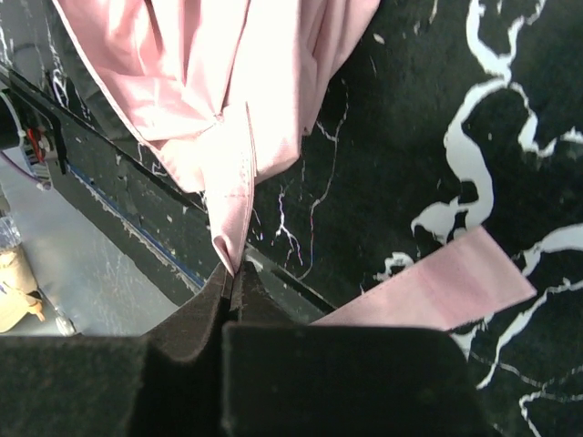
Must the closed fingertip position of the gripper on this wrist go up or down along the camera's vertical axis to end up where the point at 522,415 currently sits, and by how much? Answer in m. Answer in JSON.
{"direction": "down", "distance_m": 0.063}

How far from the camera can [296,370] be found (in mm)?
32

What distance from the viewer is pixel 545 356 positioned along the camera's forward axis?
0.155 m

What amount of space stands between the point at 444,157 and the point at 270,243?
0.116m

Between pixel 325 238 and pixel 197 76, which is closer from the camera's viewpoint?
pixel 197 76

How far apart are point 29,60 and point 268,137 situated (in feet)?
1.216

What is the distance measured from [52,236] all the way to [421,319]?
583mm

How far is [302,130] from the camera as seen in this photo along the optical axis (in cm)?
13.1

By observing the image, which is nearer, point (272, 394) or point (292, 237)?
point (272, 394)

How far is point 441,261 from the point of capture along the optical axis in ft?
0.545

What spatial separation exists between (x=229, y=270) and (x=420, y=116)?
0.292 ft

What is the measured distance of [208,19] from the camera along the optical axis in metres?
0.136

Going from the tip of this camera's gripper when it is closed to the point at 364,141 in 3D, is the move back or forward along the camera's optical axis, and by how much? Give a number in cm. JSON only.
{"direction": "forward", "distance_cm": 2.0}

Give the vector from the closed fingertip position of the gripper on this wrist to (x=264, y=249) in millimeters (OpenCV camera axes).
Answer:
(5, 0, 93)

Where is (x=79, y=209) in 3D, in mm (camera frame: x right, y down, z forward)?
(-248, -10, 440)

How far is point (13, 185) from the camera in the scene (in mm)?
630

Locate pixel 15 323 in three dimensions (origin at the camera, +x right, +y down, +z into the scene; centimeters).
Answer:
(-163.3, 62.2, 217.0)

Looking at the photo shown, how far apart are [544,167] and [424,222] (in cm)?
4.7

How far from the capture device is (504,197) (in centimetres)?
14.2

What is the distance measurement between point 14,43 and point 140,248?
253mm

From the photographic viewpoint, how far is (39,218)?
58.6 centimetres

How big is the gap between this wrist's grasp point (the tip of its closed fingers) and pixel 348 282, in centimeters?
7.8

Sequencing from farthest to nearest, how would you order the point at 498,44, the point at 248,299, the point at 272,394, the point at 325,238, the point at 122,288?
the point at 122,288 > the point at 325,238 > the point at 498,44 > the point at 248,299 > the point at 272,394

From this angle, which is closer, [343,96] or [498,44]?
[498,44]

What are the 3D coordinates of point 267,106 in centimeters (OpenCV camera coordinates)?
(-0.8, -3.6, 12.8)

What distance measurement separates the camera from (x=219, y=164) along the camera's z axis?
0.440 ft

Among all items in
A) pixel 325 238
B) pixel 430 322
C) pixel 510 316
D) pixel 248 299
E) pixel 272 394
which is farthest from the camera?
pixel 325 238
